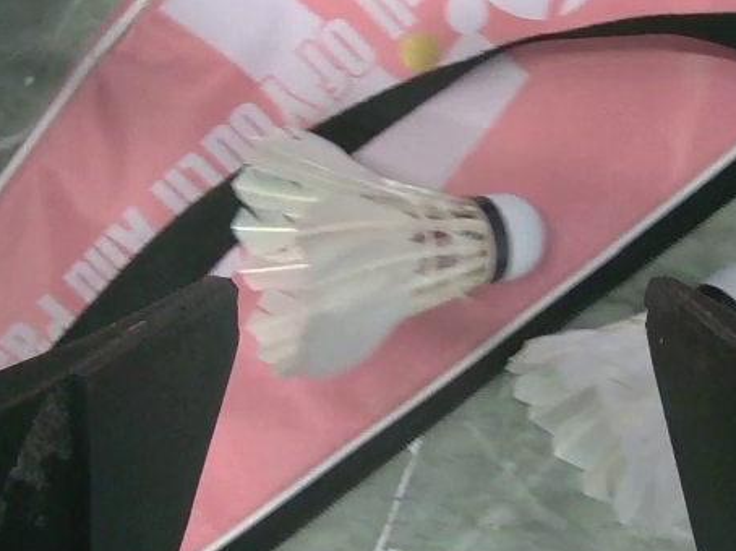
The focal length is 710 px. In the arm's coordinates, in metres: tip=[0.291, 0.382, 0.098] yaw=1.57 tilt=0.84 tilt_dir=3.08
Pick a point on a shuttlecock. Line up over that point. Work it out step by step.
Shuttlecock: at (372, 247)
Where the gripper would land: (434, 268)
Error right in the picture ≈ -0.016 m
Error up in the picture ≈ 0.006 m
Picture right, in the arm's axes = (cos(yaw), sin(yaw)) = (cos(1.57), sin(1.57)) = (0.001, 1.000)
Picture up, in the arm's axes = (-sin(yaw), cos(yaw)) = (-1.000, 0.001)
Move = error right * picture right + error up * picture up = -0.016 * (0.001, 1.000) + 0.006 * (-1.000, 0.001) = (-0.006, -0.016) m
New position = tip + move = (0.291, 0.382) + (-0.006, -0.016) = (0.285, 0.366) m
Length of the move = sqrt((-0.006)^2 + (-0.016)^2) = 0.017 m
Lined up already (within 0.02 m)? 0.017 < 0.02, so yes
